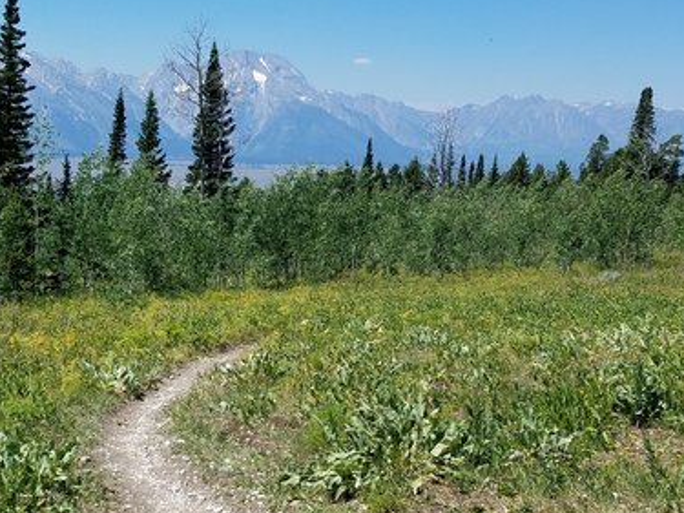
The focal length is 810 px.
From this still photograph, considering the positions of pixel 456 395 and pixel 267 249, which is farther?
pixel 267 249

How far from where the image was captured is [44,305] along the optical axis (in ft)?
110

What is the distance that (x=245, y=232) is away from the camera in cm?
4489

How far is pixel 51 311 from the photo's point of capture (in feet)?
99.9

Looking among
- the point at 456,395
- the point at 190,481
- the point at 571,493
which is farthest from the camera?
the point at 456,395

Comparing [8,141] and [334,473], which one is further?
[8,141]

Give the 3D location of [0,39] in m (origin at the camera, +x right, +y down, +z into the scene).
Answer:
(-26.00, -16.39, 61.76)

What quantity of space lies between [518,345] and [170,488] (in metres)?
10.2

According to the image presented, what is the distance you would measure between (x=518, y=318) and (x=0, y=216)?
30236 millimetres

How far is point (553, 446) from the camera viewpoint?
1150 centimetres

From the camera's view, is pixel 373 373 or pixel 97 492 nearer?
pixel 97 492

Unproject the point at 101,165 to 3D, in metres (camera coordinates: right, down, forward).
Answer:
(-13.36, -4.98, 44.66)

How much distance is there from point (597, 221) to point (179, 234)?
3111cm

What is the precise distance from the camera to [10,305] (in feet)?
112

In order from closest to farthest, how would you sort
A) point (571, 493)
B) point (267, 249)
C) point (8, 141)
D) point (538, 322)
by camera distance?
1. point (571, 493)
2. point (538, 322)
3. point (267, 249)
4. point (8, 141)

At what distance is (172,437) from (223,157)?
2560 inches

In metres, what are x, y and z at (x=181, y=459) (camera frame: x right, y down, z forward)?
(-2.71, 3.41, 13.25)

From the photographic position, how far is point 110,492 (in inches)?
457

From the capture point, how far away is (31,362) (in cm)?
1922

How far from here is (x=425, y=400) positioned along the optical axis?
13.7 m

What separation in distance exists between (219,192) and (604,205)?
88.4 feet

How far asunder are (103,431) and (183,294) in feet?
78.2

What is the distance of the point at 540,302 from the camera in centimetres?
3298
